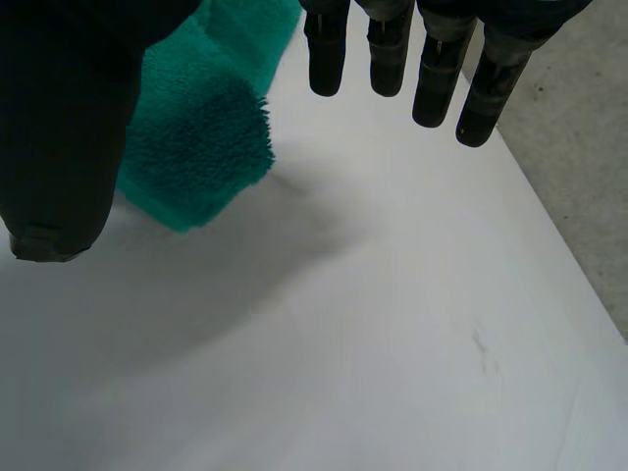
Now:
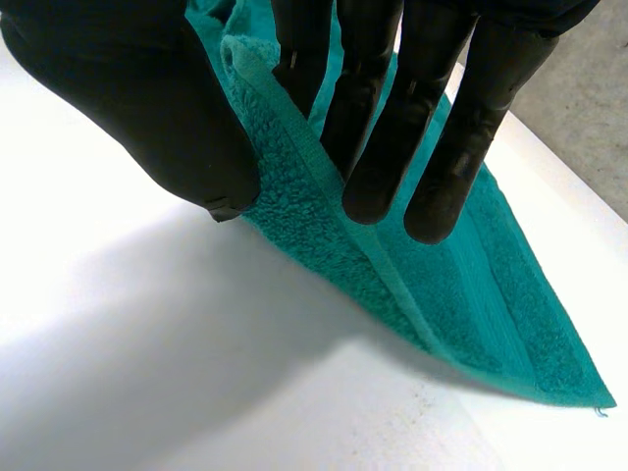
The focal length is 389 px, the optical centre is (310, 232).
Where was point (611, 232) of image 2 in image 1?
[497, 165]
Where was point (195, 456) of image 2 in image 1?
out of view
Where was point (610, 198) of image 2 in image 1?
[509, 138]
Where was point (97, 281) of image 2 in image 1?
out of view
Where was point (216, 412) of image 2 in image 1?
out of view
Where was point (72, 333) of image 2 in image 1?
out of view
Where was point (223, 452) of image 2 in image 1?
out of view
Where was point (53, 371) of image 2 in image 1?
out of view
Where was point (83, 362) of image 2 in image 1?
out of view
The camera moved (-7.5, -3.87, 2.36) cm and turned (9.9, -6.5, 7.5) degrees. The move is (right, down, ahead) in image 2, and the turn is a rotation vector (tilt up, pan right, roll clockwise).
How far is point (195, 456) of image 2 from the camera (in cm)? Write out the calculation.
Same point in image 1: out of view, so can't triangulate
Estimated depth ≈ 12.0 cm
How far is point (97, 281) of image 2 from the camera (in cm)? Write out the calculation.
Same point in image 1: out of view, so can't triangulate
Estimated depth ≈ 14.1 cm
